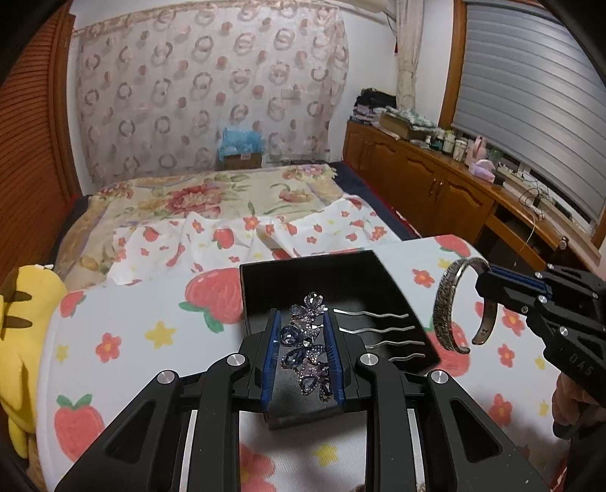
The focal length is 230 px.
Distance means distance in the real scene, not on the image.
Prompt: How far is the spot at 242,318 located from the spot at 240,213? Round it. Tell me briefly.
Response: approx 0.7 m

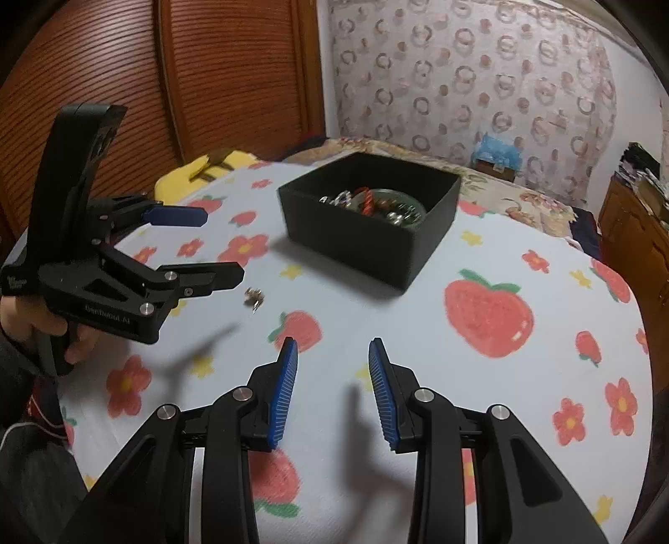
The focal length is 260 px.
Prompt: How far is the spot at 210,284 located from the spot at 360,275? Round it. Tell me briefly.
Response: approx 0.1 m

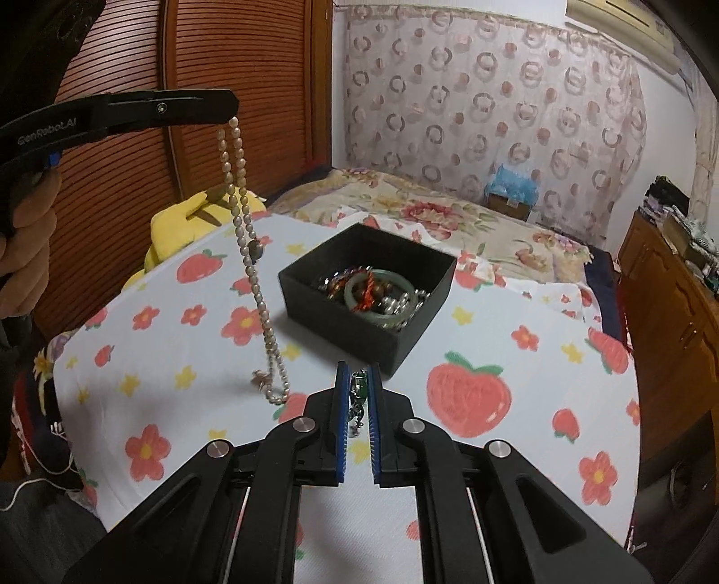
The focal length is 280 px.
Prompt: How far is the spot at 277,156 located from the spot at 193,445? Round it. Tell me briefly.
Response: approx 1.2 m

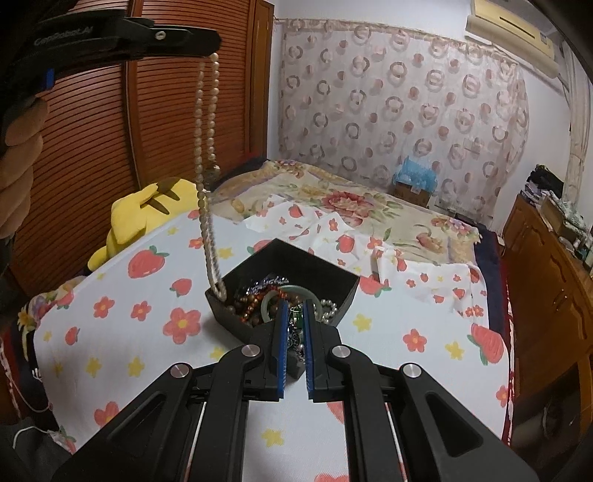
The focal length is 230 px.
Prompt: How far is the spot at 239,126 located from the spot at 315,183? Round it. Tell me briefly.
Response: approx 0.6 m

